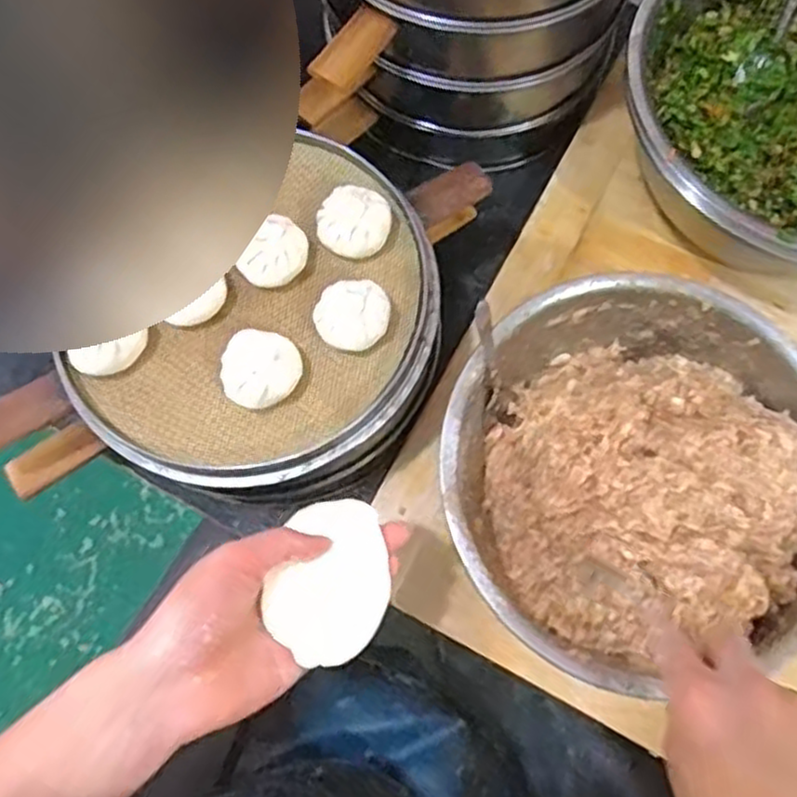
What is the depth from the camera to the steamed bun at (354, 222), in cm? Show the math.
Edges: (316, 222), (392, 222)
Real size across the view: about 5.2 cm
Size in the image = 392 - 316 = 76 px
Focal length: about 740 px
Depth = focal length * real size / size in the image = 740 * 5.2 / 76 = 50.6 cm
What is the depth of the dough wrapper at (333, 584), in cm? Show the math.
Edges: (325, 501), (325, 669)
Real size across the view: about 9.2 cm
Size in the image = 669 - 501 = 168 px
Depth = focal length * real size / size in the image = 740 * 9.2 / 168 = 40.5 cm
